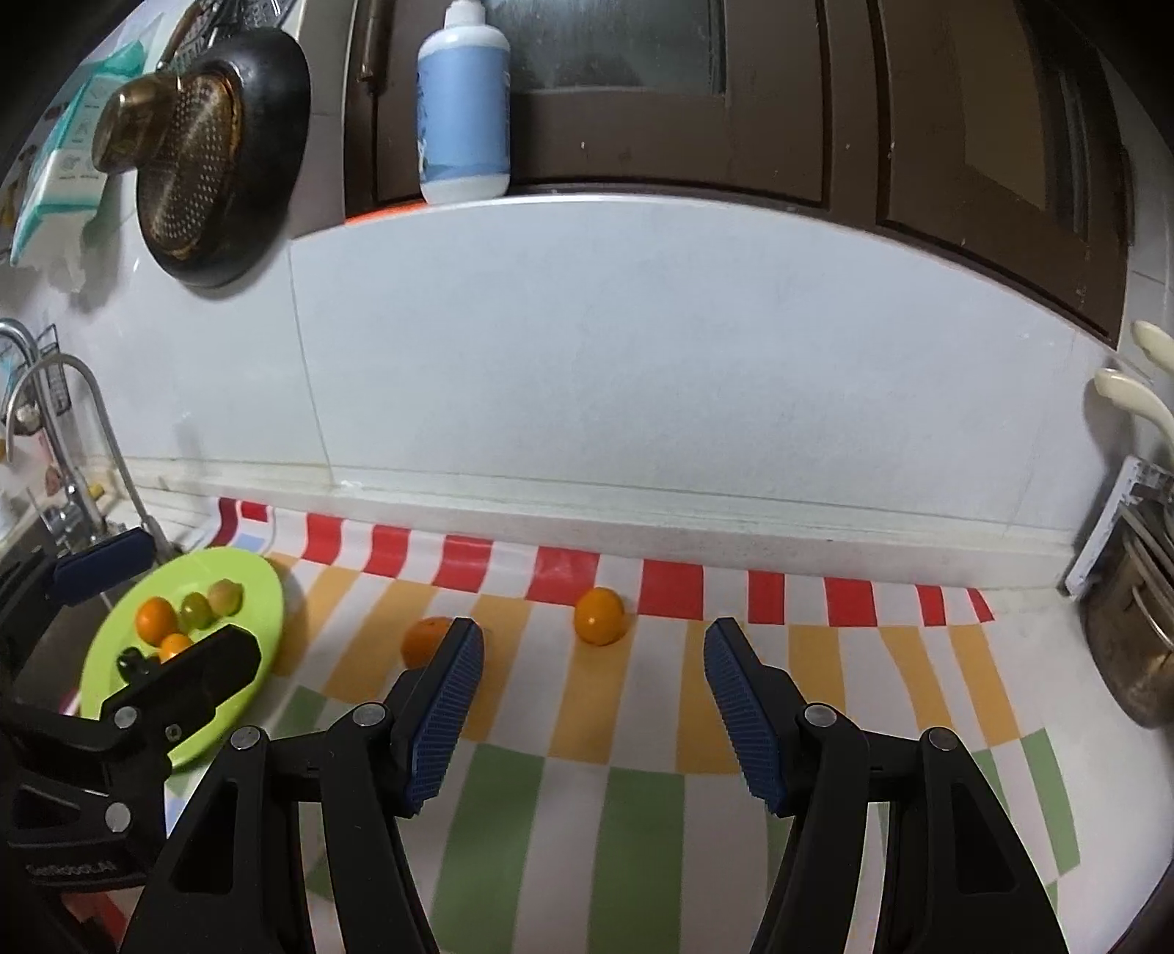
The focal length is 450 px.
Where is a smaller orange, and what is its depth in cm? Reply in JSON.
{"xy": [600, 617], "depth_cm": 25.9}
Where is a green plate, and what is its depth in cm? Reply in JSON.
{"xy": [257, 588], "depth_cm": 26.8}
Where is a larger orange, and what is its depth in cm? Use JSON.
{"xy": [424, 637], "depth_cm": 23.1}
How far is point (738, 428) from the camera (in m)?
0.271
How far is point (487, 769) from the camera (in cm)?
19.7
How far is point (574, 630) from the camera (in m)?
0.267
